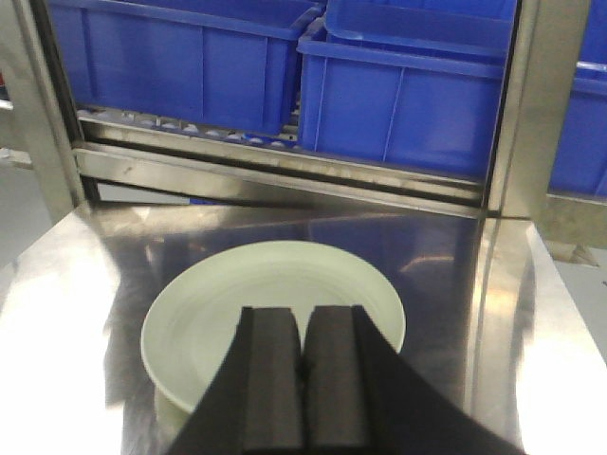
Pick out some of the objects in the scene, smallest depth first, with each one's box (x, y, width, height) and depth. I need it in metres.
- pale green plate: [141, 241, 264, 171]; 0.424 m
- blue plastic crate: [298, 20, 206, 158]; 0.628 m
- blue plastic crate: [551, 70, 56, 126]; 0.633 m
- blue plastic crate: [326, 0, 186, 57]; 0.722 m
- blue plastic crate: [49, 0, 274, 134]; 0.726 m
- blue plastic crate: [579, 0, 28, 64]; 0.752 m

